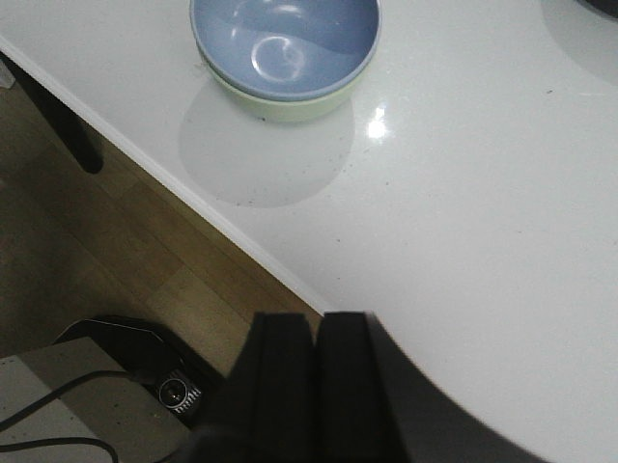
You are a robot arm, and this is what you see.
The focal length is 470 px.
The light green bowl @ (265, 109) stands 5 centimetres high.
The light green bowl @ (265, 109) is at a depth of 34 centimetres.
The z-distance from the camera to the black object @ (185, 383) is 98 centimetres.
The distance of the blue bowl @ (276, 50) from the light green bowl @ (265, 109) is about 8 centimetres.
